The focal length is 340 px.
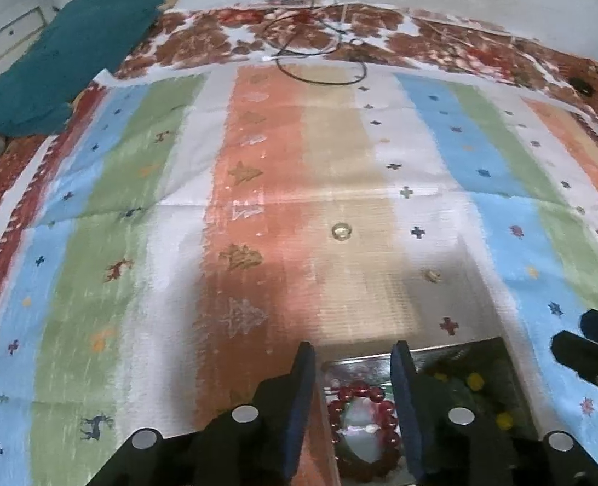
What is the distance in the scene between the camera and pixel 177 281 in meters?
0.315

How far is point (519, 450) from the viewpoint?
0.178ft

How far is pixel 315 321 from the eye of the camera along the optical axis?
0.964 ft

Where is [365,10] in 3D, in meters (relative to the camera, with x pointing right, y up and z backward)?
(0.161, 0.681, -0.797)

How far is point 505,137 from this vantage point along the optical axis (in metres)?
0.518

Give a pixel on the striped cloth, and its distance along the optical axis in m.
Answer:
[264,173], 0.419 m

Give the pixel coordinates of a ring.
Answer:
[341,230]

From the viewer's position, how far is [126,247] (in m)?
0.344

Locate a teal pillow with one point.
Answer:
(73, 58)

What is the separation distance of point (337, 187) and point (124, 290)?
269 millimetres

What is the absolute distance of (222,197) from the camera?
38.9 centimetres

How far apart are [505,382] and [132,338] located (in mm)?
318

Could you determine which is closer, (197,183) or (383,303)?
(383,303)

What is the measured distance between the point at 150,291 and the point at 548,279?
44.6 cm

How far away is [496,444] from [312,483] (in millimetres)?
198

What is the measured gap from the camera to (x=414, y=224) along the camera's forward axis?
369mm

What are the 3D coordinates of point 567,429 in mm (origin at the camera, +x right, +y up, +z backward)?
(245, -173, -203)

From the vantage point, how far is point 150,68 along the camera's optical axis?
660 millimetres

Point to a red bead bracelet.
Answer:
(361, 394)

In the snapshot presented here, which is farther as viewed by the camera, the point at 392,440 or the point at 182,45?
the point at 182,45

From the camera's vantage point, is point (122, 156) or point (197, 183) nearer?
point (197, 183)
